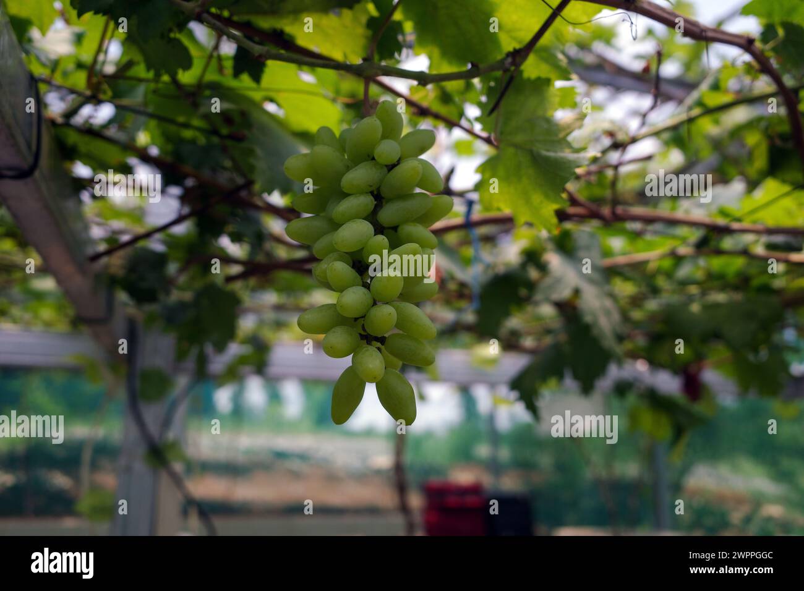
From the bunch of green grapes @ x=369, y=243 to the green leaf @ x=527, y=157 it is 24.0 cm.
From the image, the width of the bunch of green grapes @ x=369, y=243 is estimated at 9.2 cm.
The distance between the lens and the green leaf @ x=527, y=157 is 76.5 cm.
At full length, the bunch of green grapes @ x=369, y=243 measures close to 19.6 cm.
